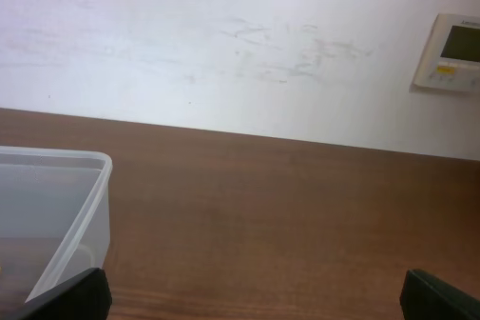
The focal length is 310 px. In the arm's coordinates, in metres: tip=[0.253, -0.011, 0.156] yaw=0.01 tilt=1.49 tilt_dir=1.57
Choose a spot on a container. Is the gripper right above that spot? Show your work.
Container: pixel (31, 196)
Where the gripper would land: below the picture
Offset right in the picture ≈ -0.202 m
Offset up in the picture ≈ 0.178 m
Picture right, in the arm's axes = (cos(yaw), sin(yaw)) = (cos(0.01), sin(0.01)) = (1.000, 0.010)
Picture up, in the arm's axes = (-sin(yaw), cos(yaw)) = (-0.010, 1.000)
Move = offset right * picture right + offset up * picture up = -0.202 * (1.000, 0.010) + 0.178 * (-0.010, 1.000) = (-0.204, 0.176) m
New position = tip + move = (0.253, -0.011) + (-0.204, 0.176) = (0.049, 0.165) m
Length of the move = sqrt((-0.204)^2 + 0.176^2) = 0.269 m
Lined up (within 0.02 m)? 0.269 >= 0.02, so no
